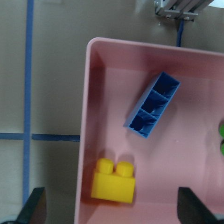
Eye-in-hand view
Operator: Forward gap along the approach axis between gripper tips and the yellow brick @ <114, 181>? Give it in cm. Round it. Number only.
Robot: 16
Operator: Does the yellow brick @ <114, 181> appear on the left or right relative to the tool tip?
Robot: right
